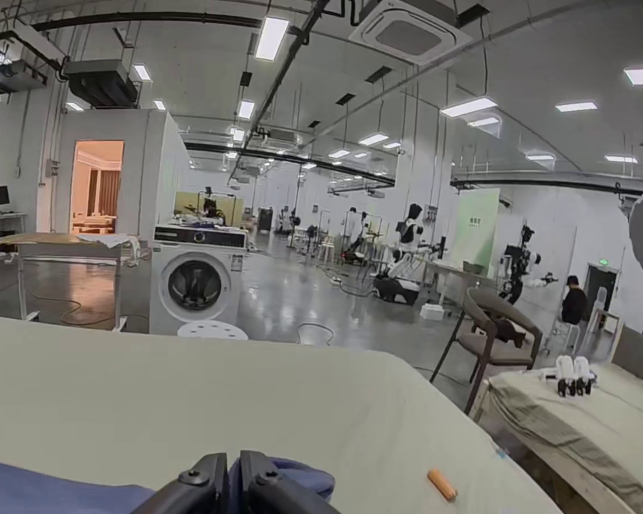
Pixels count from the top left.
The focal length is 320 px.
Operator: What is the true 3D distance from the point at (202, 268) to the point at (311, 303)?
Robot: It's about 2.13 metres.
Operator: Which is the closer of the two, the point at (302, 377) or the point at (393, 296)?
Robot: The point at (302, 377) is nearer.
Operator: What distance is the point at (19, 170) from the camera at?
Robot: About 4.32 metres from the camera.
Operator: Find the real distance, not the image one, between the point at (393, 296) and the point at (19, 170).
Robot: Best guess: 7.36 metres.
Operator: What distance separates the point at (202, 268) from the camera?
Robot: The camera is 2.05 metres from the point at (202, 268).
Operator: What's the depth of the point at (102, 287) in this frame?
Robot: Estimated at 3.15 metres.
